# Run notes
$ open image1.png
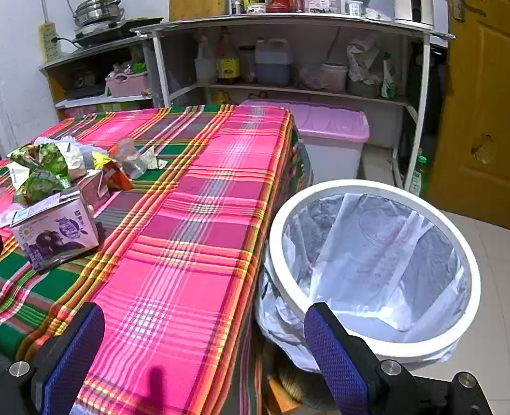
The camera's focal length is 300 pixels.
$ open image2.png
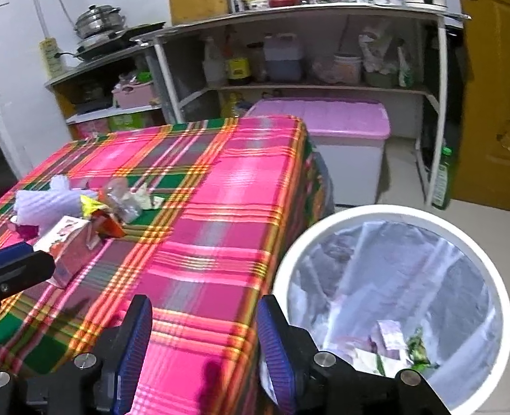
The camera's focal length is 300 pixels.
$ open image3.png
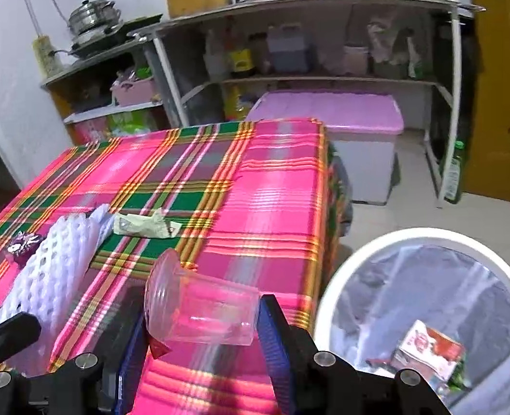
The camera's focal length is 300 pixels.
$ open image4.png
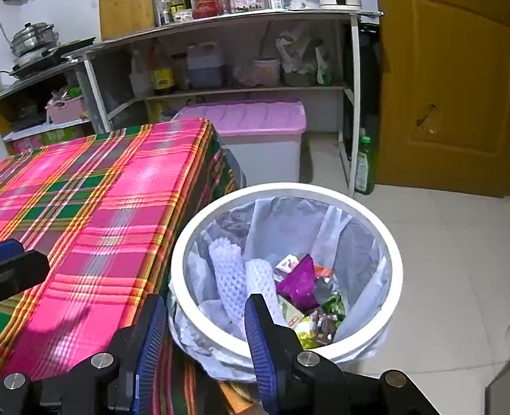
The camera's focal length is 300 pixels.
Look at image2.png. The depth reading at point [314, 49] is 121cm.
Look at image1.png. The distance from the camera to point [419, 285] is 36cm.
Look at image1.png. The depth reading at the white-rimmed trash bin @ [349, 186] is 38cm.
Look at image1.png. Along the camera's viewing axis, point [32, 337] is 15cm out.
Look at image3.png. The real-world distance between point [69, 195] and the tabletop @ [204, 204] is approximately 27cm.
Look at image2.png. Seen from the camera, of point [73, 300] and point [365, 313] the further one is point [365, 313].
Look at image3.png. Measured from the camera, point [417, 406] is 5cm away.
